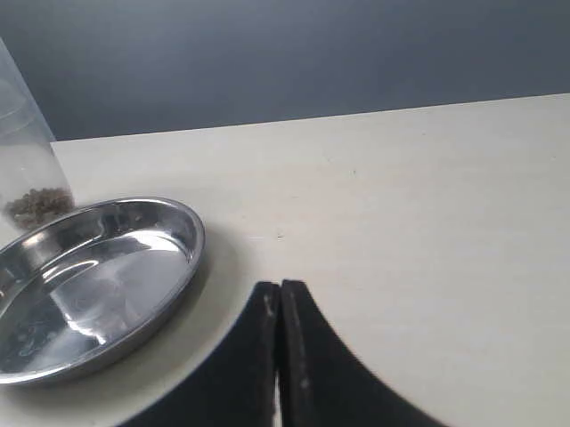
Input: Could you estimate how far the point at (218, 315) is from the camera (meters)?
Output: 0.351 m
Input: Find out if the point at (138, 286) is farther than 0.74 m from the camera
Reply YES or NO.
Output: NO
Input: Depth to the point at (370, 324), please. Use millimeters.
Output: 320 mm
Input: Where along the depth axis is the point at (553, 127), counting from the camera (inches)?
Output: 19.4 in
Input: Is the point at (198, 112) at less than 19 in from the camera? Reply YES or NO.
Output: NO
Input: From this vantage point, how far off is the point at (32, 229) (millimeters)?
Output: 451 mm
